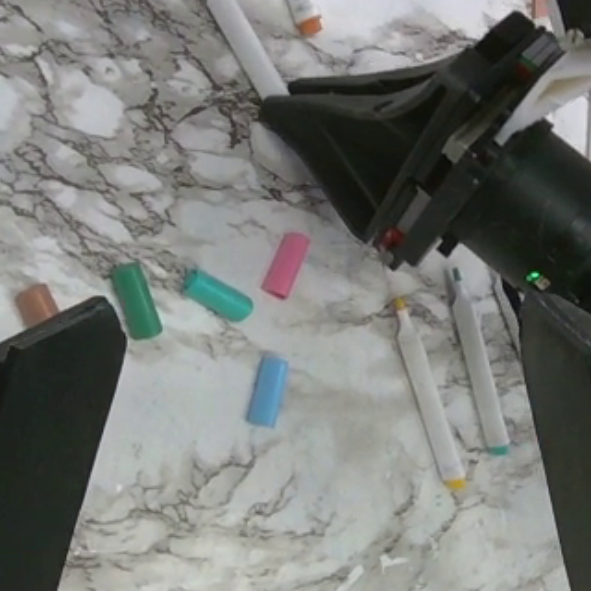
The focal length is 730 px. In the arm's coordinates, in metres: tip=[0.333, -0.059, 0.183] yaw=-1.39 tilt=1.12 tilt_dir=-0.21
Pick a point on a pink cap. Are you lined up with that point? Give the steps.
Pink cap: pixel (292, 252)
Going straight down, the gripper lands at: (66, 306)
Offset right in the picture ~ 0.101 m
Offset up in the picture ~ 0.024 m
Picture right, in the arm's axes = (cos(yaw), sin(yaw)) = (cos(-1.39), sin(-1.39)) = (0.180, -0.984)
Picture up, in the arm's axes = (-sin(yaw), cos(yaw)) = (0.984, 0.180)
Move = offset right * picture right + offset up * picture up = 0.101 * (0.180, -0.984) + 0.024 * (0.984, 0.180) = (0.042, -0.095) m
Target = tip + move = (0.333, -0.059) + (0.042, -0.095) = (0.375, -0.154) m
Length of the move = sqrt(0.042**2 + (-0.095)**2) = 0.104 m
Lined up (within 0.02 m)? 0.104 >= 0.02, so no
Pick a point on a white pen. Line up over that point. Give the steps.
White pen: pixel (477, 357)
Going straight down, the gripper lands at: (66, 306)
Offset right in the picture ~ 0.223 m
Offset up in the picture ~ -0.032 m
Picture right, in the arm's axes = (cos(yaw), sin(yaw)) = (cos(-1.39), sin(-1.39)) = (0.180, -0.984)
Picture up, in the arm's axes = (-sin(yaw), cos(yaw)) = (0.984, 0.180)
Move = offset right * picture right + offset up * picture up = 0.223 * (0.180, -0.984) + (-0.032) * (0.984, 0.180) = (0.009, -0.225) m
Target = tip + move = (0.333, -0.059) + (0.009, -0.225) = (0.342, -0.284) m
Length of the move = sqrt(0.009**2 + (-0.225)**2) = 0.225 m
Already lined up (within 0.02 m)? 0.225 >= 0.02, so no
